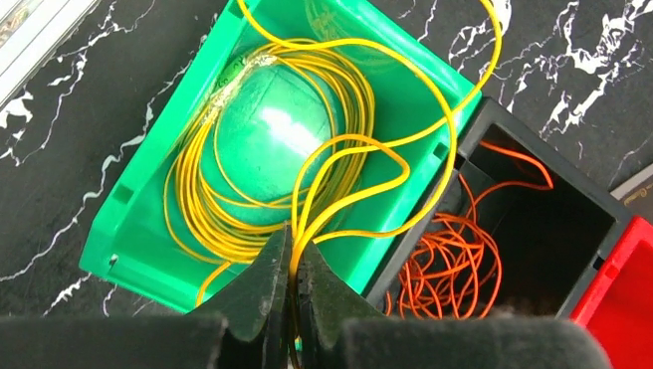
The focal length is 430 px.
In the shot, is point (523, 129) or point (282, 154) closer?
point (523, 129)

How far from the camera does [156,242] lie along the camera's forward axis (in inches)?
9.47

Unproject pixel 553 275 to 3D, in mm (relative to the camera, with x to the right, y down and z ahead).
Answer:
(133, 53, 260)

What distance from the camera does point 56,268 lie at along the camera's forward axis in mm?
239

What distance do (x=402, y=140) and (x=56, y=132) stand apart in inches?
7.40

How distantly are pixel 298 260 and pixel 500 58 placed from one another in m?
0.245

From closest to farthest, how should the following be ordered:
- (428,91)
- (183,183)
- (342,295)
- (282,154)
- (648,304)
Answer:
(342,295), (428,91), (183,183), (282,154), (648,304)

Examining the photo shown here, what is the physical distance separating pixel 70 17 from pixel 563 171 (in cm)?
27.3

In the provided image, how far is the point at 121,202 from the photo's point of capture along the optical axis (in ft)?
0.557

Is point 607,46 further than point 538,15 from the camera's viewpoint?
Yes

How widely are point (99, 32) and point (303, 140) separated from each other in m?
0.129

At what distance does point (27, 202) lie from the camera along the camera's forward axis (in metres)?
0.229

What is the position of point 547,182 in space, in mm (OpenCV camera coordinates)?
(116, -1, 234)

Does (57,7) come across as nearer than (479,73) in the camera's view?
Yes

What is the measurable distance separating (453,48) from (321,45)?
4.22 inches

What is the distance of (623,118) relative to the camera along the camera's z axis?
338 mm

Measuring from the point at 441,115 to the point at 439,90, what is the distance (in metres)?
0.014

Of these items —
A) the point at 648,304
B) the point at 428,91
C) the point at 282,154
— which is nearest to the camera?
the point at 428,91

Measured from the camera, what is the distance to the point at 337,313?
79 millimetres

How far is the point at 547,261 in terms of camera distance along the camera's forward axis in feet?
0.880

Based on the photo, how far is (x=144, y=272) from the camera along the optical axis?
8.26 inches

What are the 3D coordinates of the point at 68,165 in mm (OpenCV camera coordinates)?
(-146, -11, 232)

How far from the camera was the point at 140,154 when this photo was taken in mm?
170
